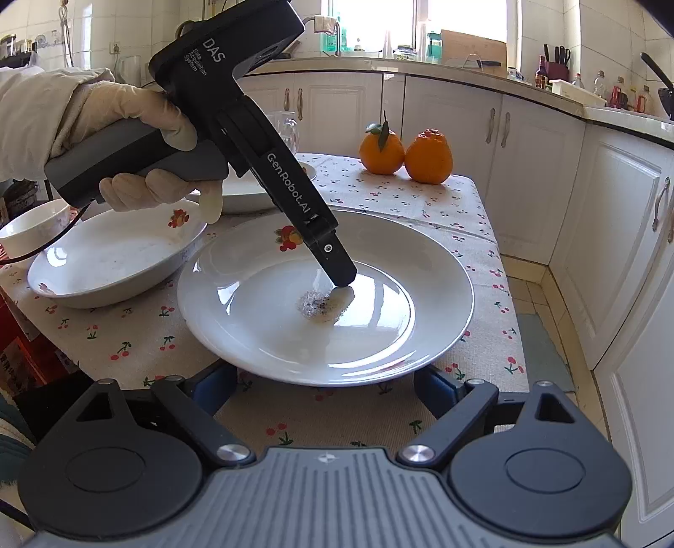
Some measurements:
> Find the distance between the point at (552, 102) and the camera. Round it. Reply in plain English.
Close to 0.77 metres.
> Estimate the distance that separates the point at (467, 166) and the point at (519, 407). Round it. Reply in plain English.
The distance is about 1.24 metres.
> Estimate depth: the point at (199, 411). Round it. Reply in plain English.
0.07 metres, roughly.
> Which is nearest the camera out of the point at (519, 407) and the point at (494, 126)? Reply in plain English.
The point at (519, 407), it seems.
